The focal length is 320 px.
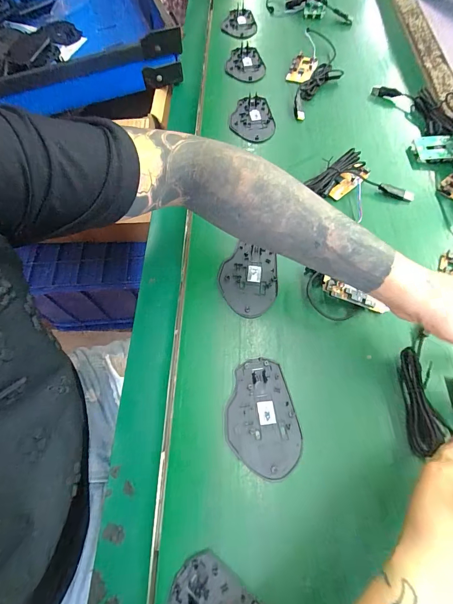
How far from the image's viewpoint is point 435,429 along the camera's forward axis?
32.9 cm

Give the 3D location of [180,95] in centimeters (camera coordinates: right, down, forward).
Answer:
(-8.9, -40.1, 57.1)

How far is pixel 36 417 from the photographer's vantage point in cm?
27.1

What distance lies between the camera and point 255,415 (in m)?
0.348

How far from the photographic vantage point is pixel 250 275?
0.407 meters

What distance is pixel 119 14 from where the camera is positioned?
65.5 cm

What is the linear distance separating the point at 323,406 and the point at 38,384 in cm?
27.7

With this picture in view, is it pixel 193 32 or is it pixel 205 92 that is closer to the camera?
pixel 205 92

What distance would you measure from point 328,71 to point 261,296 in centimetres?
47.5

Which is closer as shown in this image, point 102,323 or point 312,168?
point 312,168

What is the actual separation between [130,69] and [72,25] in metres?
0.322

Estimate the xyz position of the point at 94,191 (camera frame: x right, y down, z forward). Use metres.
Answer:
(-0.099, -0.083, 0.225)

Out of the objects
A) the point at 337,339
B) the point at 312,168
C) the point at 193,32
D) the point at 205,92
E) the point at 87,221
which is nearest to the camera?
the point at 87,221

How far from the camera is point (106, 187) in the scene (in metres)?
0.228

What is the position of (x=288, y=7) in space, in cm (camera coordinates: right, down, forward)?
(14.4, -68.7, 67.6)

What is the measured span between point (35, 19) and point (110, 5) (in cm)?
17.9

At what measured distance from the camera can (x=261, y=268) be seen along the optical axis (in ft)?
1.344

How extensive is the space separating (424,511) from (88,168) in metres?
0.343

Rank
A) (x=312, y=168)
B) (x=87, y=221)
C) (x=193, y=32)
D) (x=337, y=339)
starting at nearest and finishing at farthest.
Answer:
(x=87, y=221) < (x=337, y=339) < (x=312, y=168) < (x=193, y=32)

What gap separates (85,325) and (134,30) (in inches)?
35.63

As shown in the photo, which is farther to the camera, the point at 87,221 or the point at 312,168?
the point at 312,168

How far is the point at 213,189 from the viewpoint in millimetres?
277

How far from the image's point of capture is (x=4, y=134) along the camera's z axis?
17.6 centimetres
